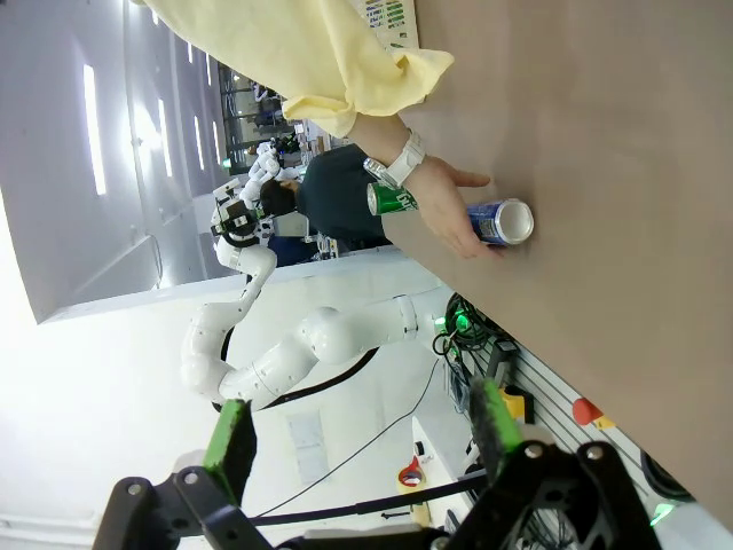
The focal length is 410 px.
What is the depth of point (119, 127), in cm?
303.8
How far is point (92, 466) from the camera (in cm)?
197.6
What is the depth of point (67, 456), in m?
1.920
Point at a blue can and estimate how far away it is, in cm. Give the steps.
Position in the image: (504, 221)
Opposite edges: (498, 201), (505, 246)
Size in pixels = sqrt((505 - 498)^2 + (246 - 201)^2) = 46 px
Real size ≈ 5.3 cm
Depth = focal length * real size / size in pixels = 410 * 5.3 / 46 = 47.2 cm
